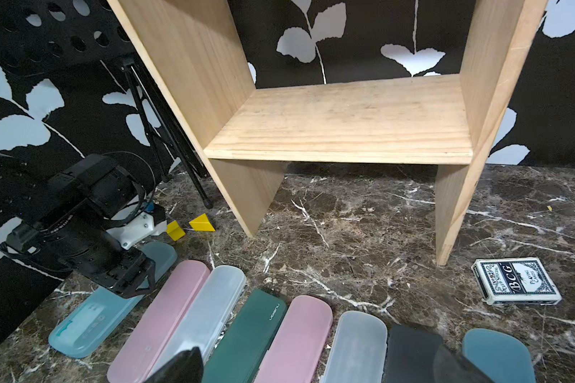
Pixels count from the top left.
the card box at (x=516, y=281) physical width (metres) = 0.070
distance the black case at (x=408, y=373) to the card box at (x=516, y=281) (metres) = 0.214
